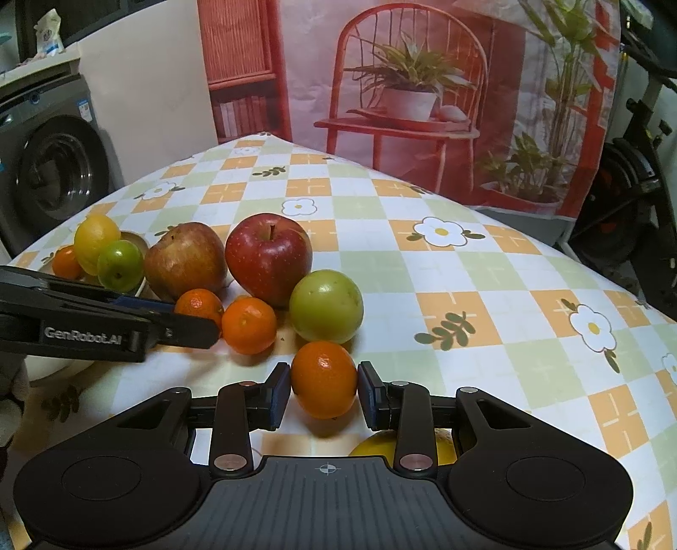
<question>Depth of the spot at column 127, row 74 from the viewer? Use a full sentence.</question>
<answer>The scene depth at the spot at column 127, row 74 is 33.4 inches.</answer>
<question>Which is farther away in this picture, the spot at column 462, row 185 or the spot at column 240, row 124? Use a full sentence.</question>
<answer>Between the spot at column 462, row 185 and the spot at column 240, row 124, the greater distance from the camera belongs to the spot at column 462, row 185.</answer>
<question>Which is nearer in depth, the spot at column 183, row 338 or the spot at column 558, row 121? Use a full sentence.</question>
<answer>In the depth comparison of the spot at column 183, row 338 and the spot at column 558, row 121, the closer one is the spot at column 183, row 338.</answer>
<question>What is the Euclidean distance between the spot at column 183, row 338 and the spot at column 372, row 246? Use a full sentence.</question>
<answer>The direct distance between the spot at column 183, row 338 and the spot at column 372, row 246 works out to 7.7 inches.</answer>
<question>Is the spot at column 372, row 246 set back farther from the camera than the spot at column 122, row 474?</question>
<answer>yep</answer>
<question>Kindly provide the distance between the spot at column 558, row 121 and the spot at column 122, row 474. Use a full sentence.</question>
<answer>The spot at column 122, row 474 lies at a distance from the spot at column 558, row 121 of about 46.4 inches.</answer>
